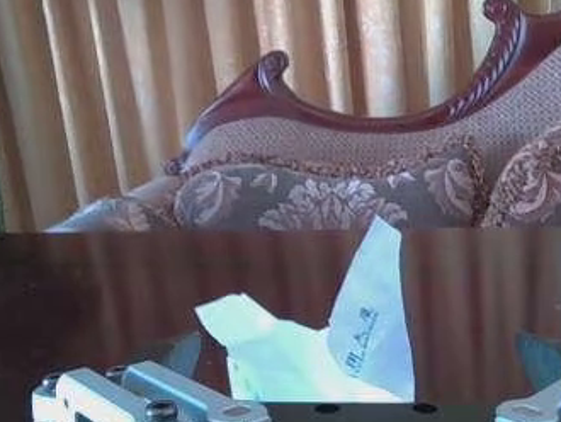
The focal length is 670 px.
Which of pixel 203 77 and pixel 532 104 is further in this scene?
pixel 203 77

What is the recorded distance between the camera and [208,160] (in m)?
1.577

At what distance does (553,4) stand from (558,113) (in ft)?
2.109

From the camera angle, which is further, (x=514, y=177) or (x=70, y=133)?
(x=70, y=133)

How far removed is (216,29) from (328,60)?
0.419 meters

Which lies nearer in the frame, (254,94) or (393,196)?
(393,196)

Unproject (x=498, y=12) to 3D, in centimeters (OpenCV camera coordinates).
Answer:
(50.2, -45.5, 148.0)

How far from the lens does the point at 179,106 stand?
8.033 feet

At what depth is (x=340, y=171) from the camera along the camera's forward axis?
4.864 feet

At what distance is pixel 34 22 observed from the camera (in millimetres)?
2519

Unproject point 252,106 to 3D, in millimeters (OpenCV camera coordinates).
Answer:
(-69, -270, 1715)

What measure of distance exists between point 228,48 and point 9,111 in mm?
963

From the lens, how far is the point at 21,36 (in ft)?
8.332

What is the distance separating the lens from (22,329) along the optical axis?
1.195 ft

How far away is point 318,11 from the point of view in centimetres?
215.4

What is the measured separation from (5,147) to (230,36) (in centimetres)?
105.5

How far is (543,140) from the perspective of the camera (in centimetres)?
127.7

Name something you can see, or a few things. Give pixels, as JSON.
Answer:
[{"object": "paper", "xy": [323, 337]}]
